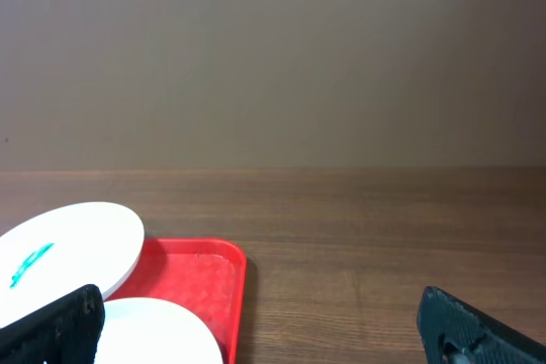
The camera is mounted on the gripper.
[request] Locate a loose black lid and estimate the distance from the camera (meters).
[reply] No loose black lid in this image.
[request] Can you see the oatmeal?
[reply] Nope.
